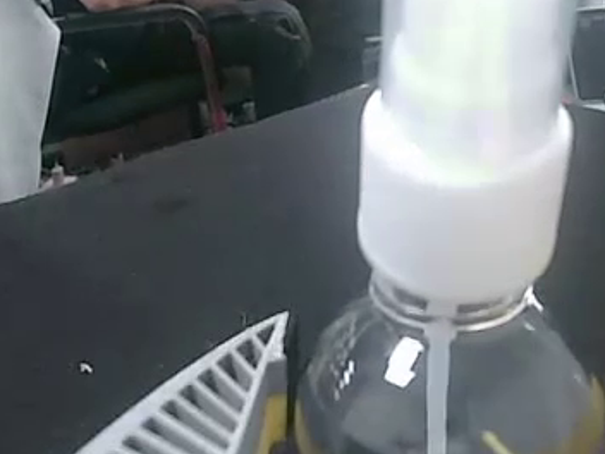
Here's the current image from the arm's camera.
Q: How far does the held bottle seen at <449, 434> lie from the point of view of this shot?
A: About 10.1 cm.
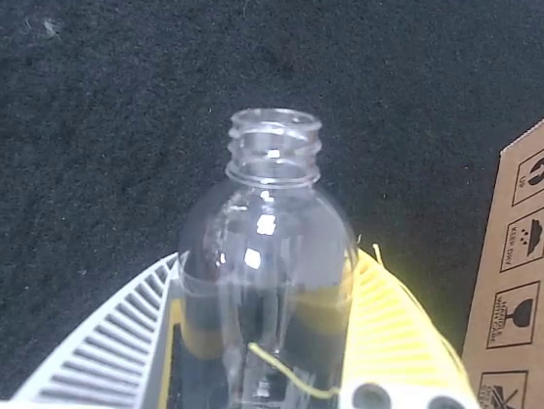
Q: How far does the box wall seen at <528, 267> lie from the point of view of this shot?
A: About 16.4 cm.
